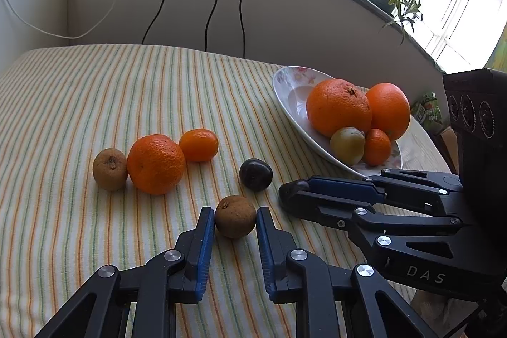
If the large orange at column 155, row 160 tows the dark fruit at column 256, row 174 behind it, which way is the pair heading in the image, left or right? Left.
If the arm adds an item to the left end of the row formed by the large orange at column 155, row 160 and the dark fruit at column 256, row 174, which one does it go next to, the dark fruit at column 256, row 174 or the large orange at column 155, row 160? The large orange.
